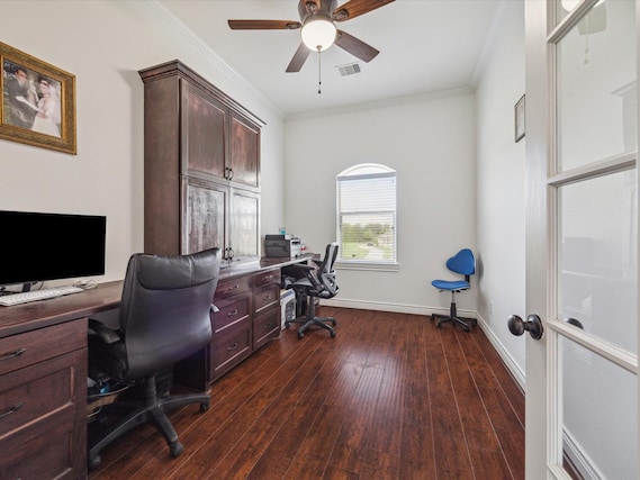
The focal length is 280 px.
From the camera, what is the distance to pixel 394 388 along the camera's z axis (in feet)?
7.16

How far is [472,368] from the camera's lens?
2.52 m

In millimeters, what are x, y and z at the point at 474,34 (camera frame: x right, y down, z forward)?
(1487, -2002, 2847)

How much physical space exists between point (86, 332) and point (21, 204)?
37.0 inches

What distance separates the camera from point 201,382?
2019 mm

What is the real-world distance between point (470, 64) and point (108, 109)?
145 inches

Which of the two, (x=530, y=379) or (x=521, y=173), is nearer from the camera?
(x=530, y=379)

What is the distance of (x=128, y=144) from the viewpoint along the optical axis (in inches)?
84.6

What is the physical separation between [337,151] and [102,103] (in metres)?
3.05

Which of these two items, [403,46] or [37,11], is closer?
[37,11]

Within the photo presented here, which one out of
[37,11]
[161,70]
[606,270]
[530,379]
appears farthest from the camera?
[161,70]

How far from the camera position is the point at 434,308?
13.0ft

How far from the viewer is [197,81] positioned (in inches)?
88.5

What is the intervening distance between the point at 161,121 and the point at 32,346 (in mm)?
1725

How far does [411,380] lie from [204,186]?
7.59ft

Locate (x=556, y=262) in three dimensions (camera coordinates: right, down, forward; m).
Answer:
(0.64, 0.06, 0.81)

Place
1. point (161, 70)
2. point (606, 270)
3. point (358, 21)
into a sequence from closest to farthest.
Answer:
point (606, 270), point (161, 70), point (358, 21)

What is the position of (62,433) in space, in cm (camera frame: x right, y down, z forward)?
(-112, 84, 118)

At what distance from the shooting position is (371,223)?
14.1 feet

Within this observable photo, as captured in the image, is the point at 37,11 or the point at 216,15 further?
the point at 216,15

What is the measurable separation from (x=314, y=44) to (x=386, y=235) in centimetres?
272

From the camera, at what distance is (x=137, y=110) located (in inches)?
86.5

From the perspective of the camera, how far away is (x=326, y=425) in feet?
5.70
